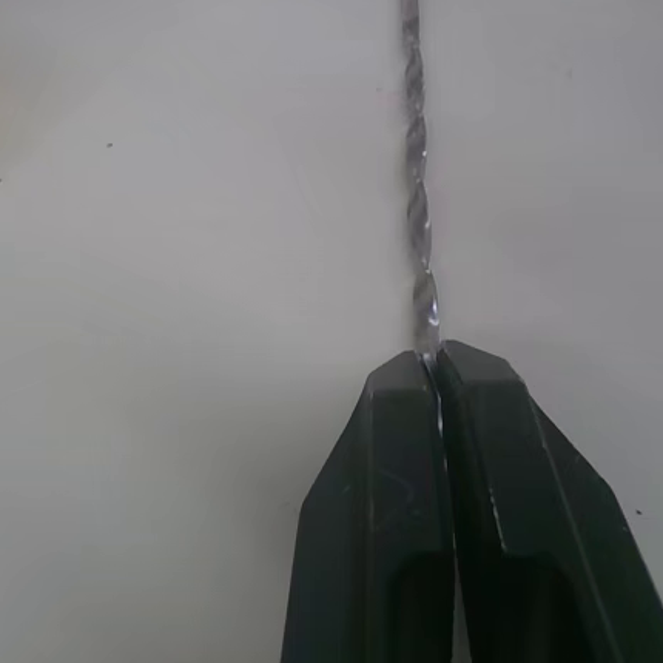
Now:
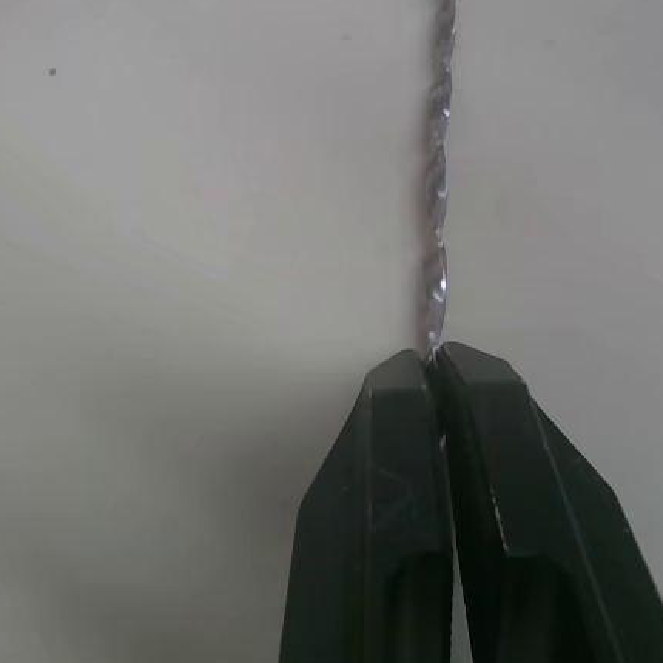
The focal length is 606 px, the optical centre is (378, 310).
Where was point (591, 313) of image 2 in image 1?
[601, 318]
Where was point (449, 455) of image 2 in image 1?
on the gripper
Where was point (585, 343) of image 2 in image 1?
[595, 347]
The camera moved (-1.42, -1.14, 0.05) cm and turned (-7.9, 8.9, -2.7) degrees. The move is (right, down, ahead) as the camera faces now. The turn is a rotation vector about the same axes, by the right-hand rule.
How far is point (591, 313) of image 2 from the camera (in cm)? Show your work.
Match in image 1: (601, 318)
Lens distortion: small
Without the rotation = (601, 318) rotated by (7.9, -8.9, 2.7) degrees = (501, 243)
Shift in x = 501 - 591 = -90 px
Pixels from centre = 501 - 378 = 123 px
Depth = (focal length × move right - pixels from centre × move ahead) / shift = (606 × (-1.42) - 123 × 0.05) / (-90) = (-860.52 - 6.15) / (-90) = -866.67 / (-90) = 9.6 cm
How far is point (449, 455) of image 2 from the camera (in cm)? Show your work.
Match in image 1: it moves with the camera, so can't triangulate
Estimated depth ≈ 8.1 cm
